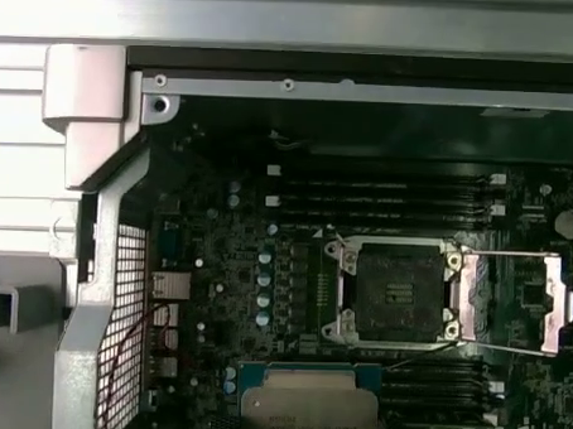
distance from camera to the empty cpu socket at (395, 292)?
336 millimetres.
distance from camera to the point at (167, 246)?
329 millimetres.
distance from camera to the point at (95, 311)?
199 millimetres.
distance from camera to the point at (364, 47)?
376 millimetres.
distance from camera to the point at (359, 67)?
197 millimetres.
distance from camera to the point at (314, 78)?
197 millimetres.
